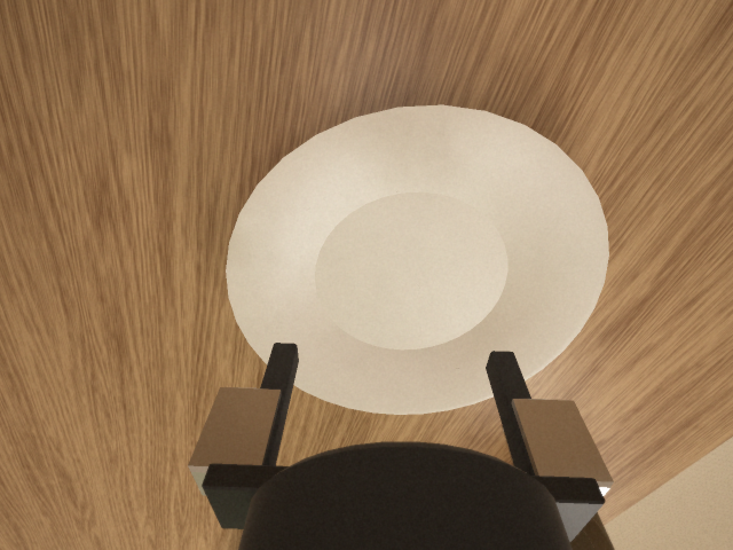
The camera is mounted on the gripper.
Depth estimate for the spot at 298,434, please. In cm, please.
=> 23.6 cm
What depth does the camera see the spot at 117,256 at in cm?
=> 16.0 cm
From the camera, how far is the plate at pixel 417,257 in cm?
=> 15.6 cm
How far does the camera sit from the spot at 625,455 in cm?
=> 25.1 cm
